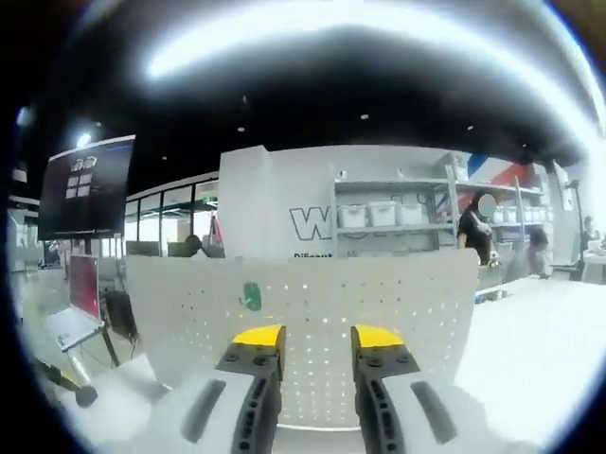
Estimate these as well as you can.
<question>What's the depth to the green hook at pixel (250,296) in metres? Answer in JSON.</question>
<answer>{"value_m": 0.27}</answer>
<question>What distance is there between the green hook at pixel (250,296) and the plate at pixel (407,303) in metres? Answer in JSON.</question>
<answer>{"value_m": 0.23}</answer>
<question>checking depth order, the plate at pixel (407,303) or the point at (475,161) nearer the camera? Answer in JSON.</question>
<answer>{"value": "plate at pixel (407,303)"}</answer>
<question>Farther one, the point at (314,236) or the point at (184,216)? Answer in JSON.</question>
<answer>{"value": "point at (184,216)"}</answer>
<question>Give me the depth of the point at (426,220). (in metres) Answer in JSON.</question>
<answer>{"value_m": 2.61}</answer>
<question>Would you say the point at (414,237) lies more than 6 metres from where the camera is? Answer in JSON.</question>
<answer>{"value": false}</answer>
